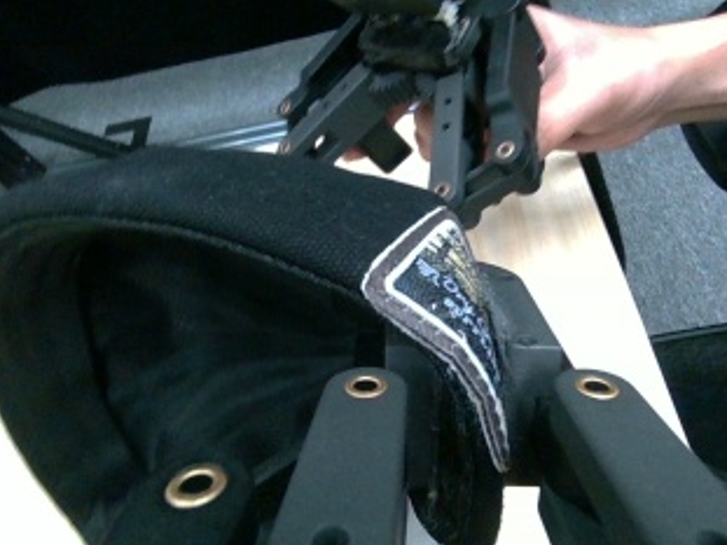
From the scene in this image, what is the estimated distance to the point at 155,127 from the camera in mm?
1463

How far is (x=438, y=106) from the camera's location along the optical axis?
17.3cm

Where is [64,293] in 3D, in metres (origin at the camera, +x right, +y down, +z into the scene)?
(-0.068, 0.005, 0.121)

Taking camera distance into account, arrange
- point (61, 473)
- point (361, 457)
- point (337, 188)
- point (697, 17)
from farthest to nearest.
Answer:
point (697, 17), point (61, 473), point (337, 188), point (361, 457)

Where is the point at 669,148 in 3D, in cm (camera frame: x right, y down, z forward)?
(66.8, -27.1, 104.9)

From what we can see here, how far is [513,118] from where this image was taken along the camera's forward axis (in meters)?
0.157

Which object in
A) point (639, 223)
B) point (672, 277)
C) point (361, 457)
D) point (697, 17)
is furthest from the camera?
point (697, 17)

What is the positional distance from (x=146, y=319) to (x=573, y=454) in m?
0.123

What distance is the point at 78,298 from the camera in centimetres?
12.8

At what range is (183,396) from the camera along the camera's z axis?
0.160m

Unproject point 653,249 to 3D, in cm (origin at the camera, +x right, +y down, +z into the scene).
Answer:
(57.2, -4.6, 95.2)

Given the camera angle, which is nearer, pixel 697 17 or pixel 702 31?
pixel 702 31

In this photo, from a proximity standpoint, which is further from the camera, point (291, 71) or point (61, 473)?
point (291, 71)

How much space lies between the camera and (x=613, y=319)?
0.257m

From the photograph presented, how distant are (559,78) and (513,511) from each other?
7.57 inches

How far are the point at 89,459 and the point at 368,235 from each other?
114mm

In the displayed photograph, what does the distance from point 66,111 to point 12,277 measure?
5.839 feet

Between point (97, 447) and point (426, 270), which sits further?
point (97, 447)

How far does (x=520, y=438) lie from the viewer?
7.9 centimetres

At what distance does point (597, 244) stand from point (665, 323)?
0.742 m

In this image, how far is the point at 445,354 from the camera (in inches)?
2.84

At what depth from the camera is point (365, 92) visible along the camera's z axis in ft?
0.661
